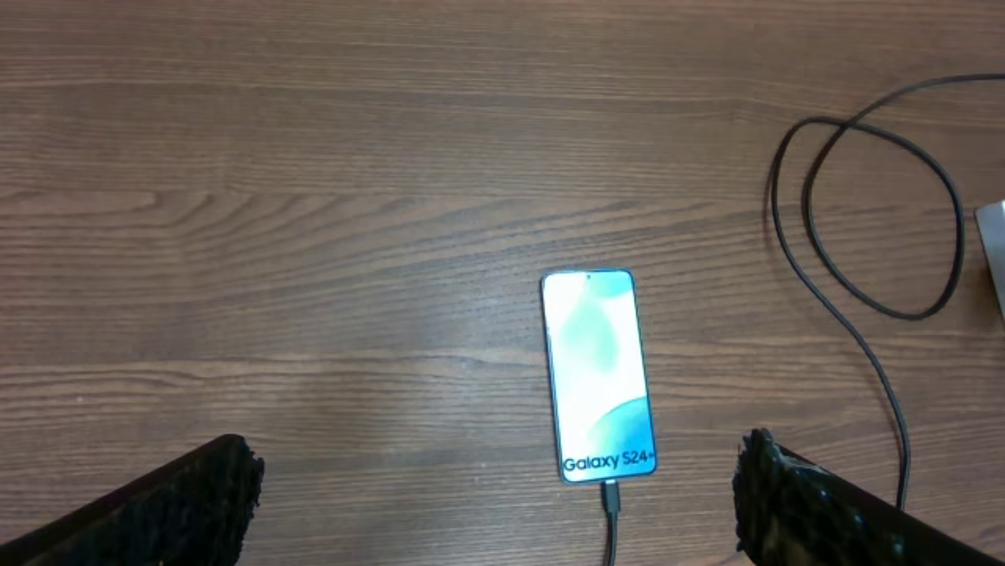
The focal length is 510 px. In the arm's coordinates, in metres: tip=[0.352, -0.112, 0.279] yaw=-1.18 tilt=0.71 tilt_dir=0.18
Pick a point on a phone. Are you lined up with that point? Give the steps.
Phone: pixel (605, 437)
Where the gripper would land if lowered straight down: (429, 418)
Error right in the picture: about 0.131 m
Error up in the picture: about -0.014 m
Picture right, in the arm's axes = (cos(yaw), sin(yaw)) = (cos(-1.18), sin(-1.18)) = (0.381, -0.925)
Picture up, in the arm's axes = (-sin(yaw), cos(yaw)) = (0.925, 0.381)
Move = error right * picture right + error up * picture up = 0.131 * (0.381, -0.925) + (-0.014) * (0.925, 0.381) = (0.037, -0.127) m
Target = tip + move = (0.352, -0.112) + (0.037, -0.127) = (0.389, -0.239) m
Length of the move = sqrt(0.037^2 + (-0.127)^2) = 0.132 m
Lined up (within 0.02 m)? 0.132 >= 0.02, so no
